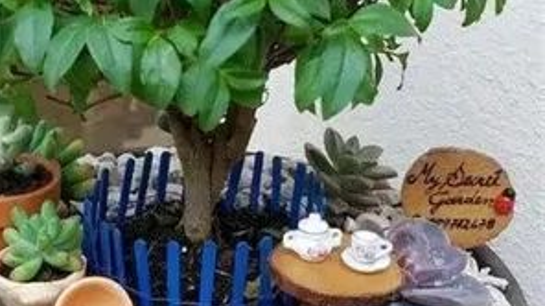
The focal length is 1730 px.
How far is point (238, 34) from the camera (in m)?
0.81
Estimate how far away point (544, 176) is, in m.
1.14
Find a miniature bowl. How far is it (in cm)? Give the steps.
Pixel: (34, 294)
Edge pixels: (0, 299), (81, 279)
Apparent size = √((81 - 0)² + (299 - 279)²) = 83 px
Physical size ≈ 4.4 cm
Distance = focal length × physical size / apparent size = 1730 × 4.4 / 83 = 91.7 cm
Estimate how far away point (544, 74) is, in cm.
112.8
